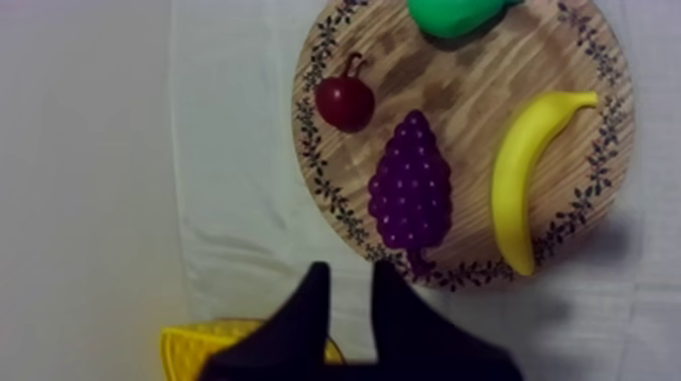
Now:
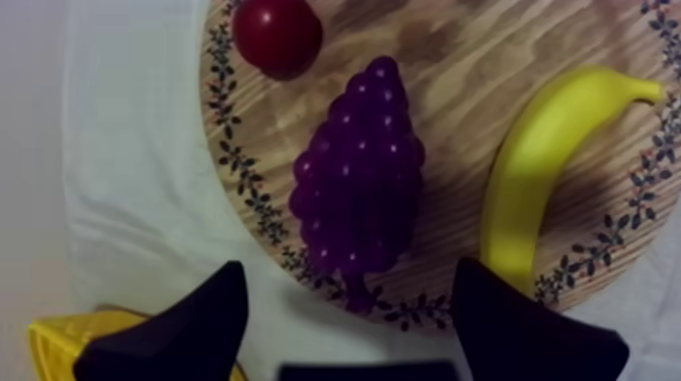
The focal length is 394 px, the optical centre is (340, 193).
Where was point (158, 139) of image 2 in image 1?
[264, 182]
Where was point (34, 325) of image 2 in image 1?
[168, 329]
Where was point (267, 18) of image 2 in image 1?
[337, 94]
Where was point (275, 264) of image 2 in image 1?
[361, 259]
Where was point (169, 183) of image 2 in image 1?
[276, 214]
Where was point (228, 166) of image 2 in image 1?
[322, 195]
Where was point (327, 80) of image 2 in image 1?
[382, 129]
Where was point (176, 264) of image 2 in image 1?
[285, 273]
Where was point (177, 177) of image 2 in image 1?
[282, 208]
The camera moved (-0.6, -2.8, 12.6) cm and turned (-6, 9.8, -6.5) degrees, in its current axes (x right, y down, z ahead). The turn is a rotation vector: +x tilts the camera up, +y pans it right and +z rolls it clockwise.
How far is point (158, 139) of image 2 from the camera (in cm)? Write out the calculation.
In image 1: (264, 182)
Lens distortion: too large to triangulate
Depth by eye ≈ 30.5 cm
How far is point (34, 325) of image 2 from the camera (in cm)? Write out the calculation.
In image 1: (168, 329)
Lens distortion: too large to triangulate
Depth by eye ≈ 27.1 cm
